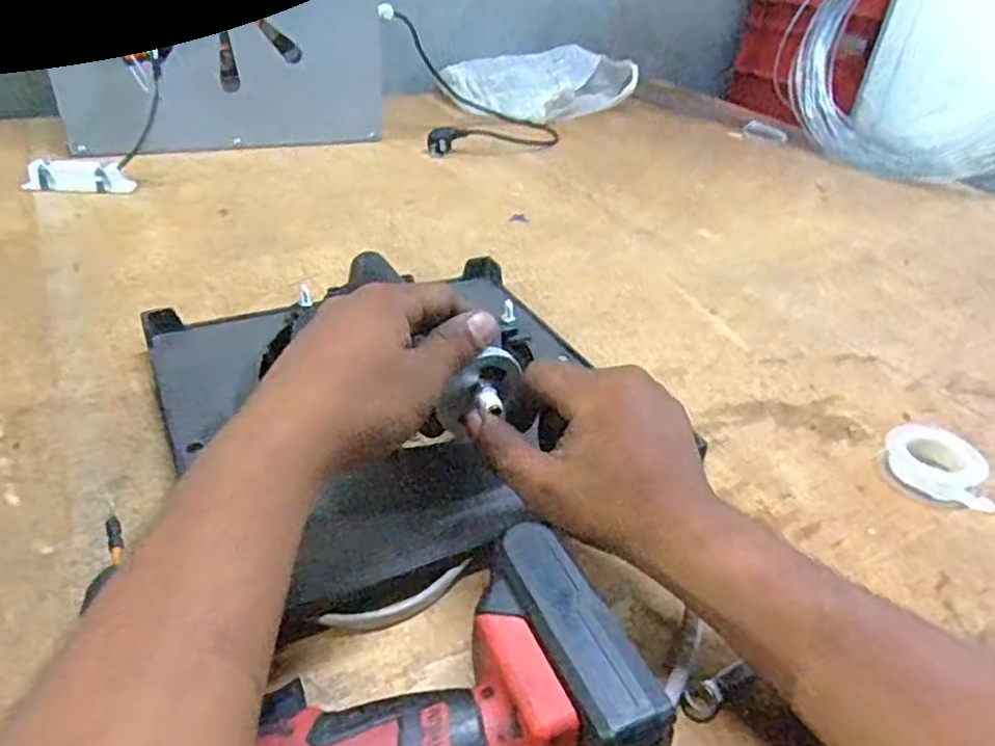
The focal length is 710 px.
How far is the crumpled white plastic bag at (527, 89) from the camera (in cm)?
129.7
